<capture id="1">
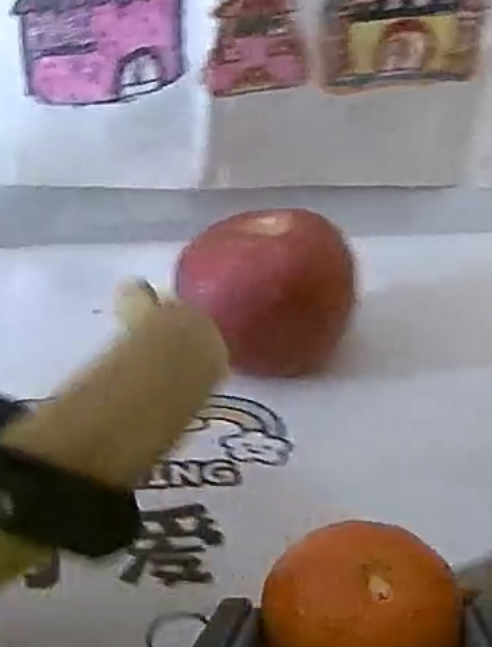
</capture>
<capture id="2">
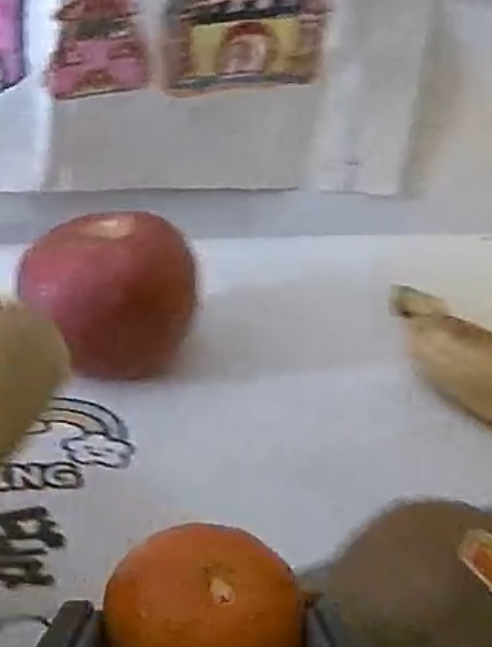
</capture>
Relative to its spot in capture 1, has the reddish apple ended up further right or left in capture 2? left
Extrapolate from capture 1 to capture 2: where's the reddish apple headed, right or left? left
